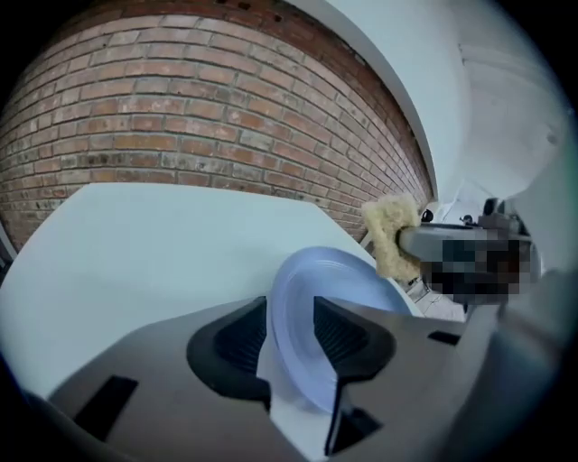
The plate — depth?
Answer: approximately 22.4 cm
Point to a sponge, then give the depth in cm.
Answer: <389, 233>, 11.5 cm
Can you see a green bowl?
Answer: no
distance from camera to the point at <171, 235>?
Answer: approximately 18.6 cm
